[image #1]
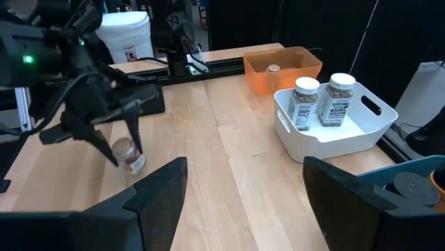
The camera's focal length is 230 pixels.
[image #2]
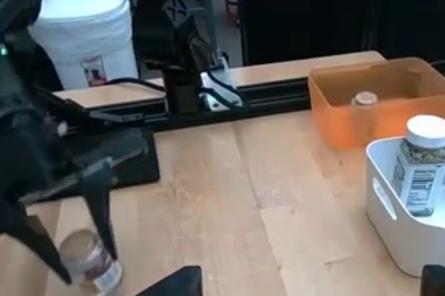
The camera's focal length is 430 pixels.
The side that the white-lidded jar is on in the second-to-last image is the right.
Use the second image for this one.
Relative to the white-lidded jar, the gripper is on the left.
